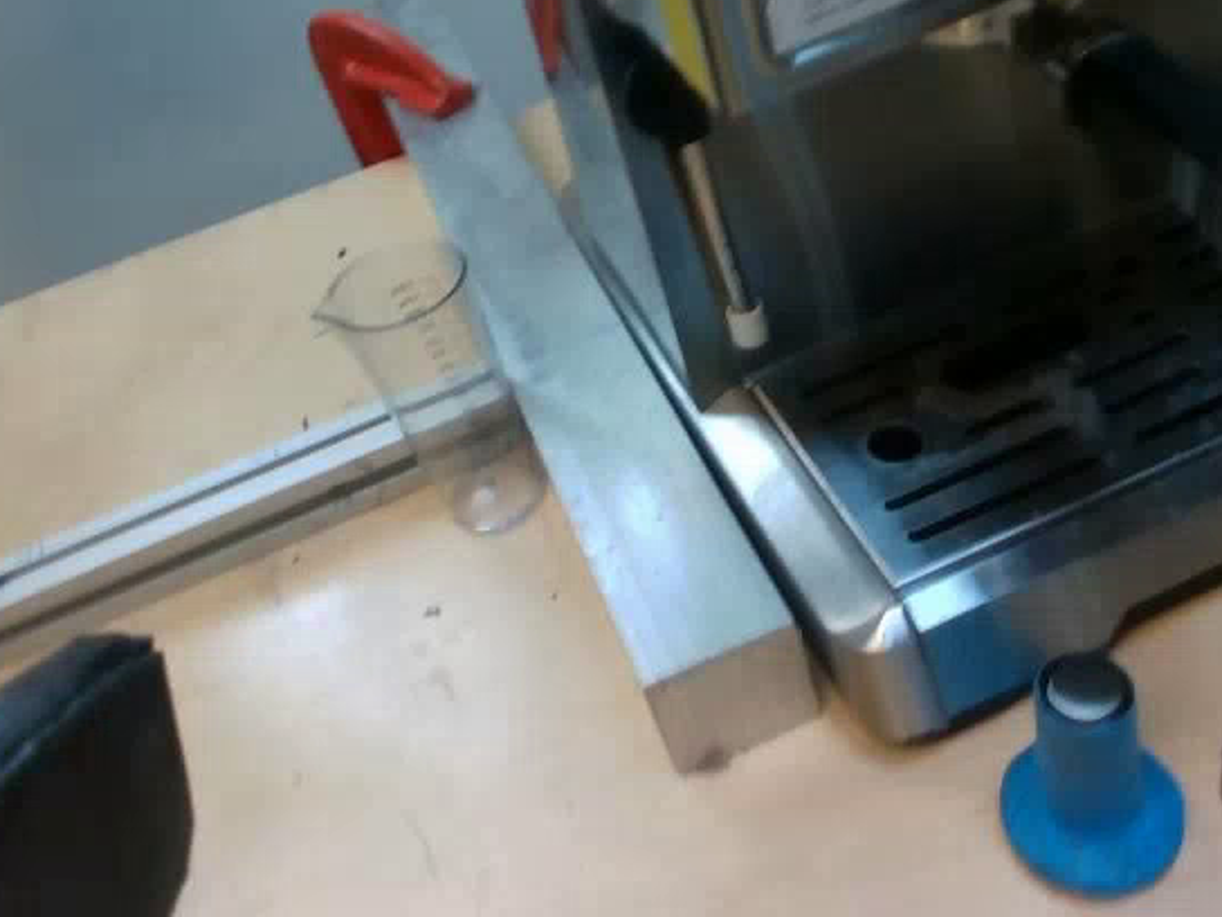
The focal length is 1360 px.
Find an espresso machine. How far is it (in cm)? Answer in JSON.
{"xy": [922, 221], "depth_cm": 47.2}
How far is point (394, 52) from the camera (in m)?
0.692
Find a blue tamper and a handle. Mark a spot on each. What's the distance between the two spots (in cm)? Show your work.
Blue tamper: at (1090, 783), depth ≈ 35.9 cm
Handle: at (1180, 109), depth ≈ 30.7 cm
Offset in the image plane ≈ 16.5 cm
Depth offset = 35.9 - 30.7 = 5.2 cm
Distance = sqrt(offset in the image plane^2 + depth offset^2) = sqrt(16.5^2 + 5.2^2) = 17.3 cm
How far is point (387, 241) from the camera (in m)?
0.711
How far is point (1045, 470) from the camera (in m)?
0.424
